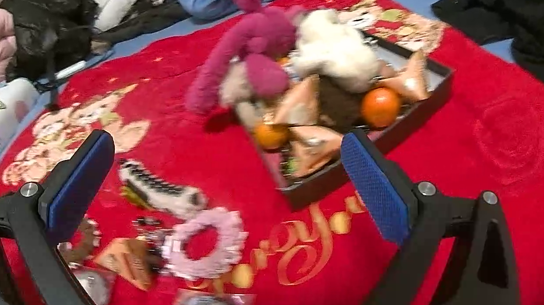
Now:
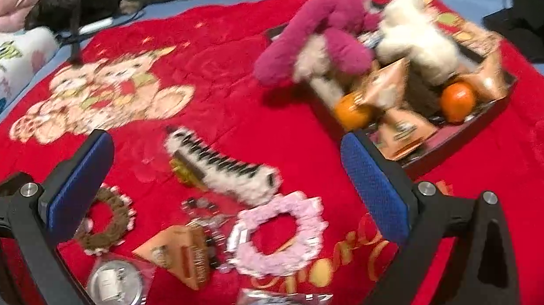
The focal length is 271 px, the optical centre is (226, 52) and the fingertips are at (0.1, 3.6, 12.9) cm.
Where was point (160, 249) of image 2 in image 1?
[111, 258]
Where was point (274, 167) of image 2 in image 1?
[201, 186]
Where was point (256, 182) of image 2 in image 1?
[182, 200]
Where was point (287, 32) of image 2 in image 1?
[209, 64]
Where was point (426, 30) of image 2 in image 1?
[341, 41]
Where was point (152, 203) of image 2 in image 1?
[113, 224]
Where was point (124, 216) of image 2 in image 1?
[91, 236]
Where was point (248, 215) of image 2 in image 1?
[181, 228]
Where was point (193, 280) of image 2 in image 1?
[140, 282]
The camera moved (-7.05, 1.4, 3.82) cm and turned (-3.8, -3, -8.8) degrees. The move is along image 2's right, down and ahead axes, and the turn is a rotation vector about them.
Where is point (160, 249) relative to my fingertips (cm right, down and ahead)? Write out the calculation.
Same point in image 1: (111, 258)
Lens distortion: too large to triangulate
Depth by eye ≈ 14.2 cm
Right of the camera ≈ -4.4 cm
Down from the camera ≈ 13.3 cm
Offset = (right, down, depth) − fingertips = (-4.4, 13.3, 14.2) − (0.1, 3.6, 12.9) = (-4.5, 9.7, 1.3) cm
Between the fingers? no
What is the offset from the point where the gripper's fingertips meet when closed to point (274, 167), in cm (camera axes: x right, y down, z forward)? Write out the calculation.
Same point in image 1: (201, 186)
Lens distortion: too large to triangulate
Depth by eye ≈ 23.3 cm
Right of the camera ≈ 4.5 cm
Down from the camera ≈ 10.7 cm
Offset = (right, down, depth) − fingertips = (4.5, 10.7, 23.3) − (0.1, 3.6, 12.9) = (4.4, 7.1, 10.4) cm
Between the fingers? no
